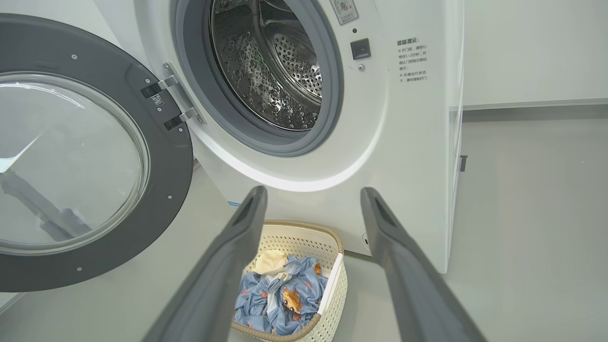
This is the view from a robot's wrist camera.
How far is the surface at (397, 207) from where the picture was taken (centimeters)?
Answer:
39.4 centimeters
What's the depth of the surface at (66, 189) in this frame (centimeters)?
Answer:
39.6 centimeters
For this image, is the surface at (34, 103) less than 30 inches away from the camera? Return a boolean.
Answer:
True
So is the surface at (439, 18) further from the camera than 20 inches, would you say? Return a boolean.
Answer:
False
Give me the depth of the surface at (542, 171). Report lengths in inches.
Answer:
23.7 inches
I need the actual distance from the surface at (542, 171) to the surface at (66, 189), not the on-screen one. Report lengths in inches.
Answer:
41.0 inches
